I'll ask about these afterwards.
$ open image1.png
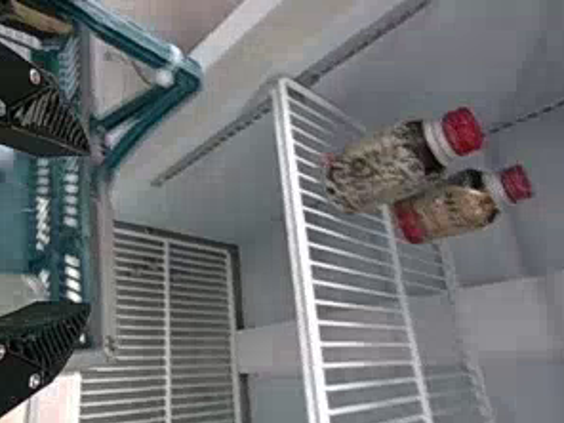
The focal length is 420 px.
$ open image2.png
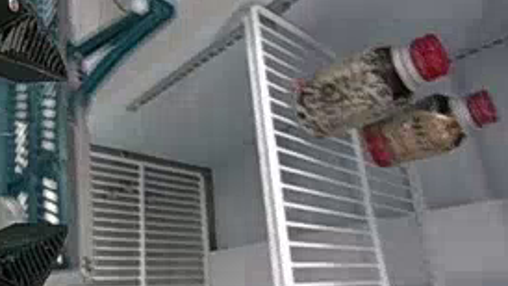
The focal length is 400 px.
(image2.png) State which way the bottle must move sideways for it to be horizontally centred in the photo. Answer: Left
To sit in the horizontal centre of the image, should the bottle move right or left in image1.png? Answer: Left
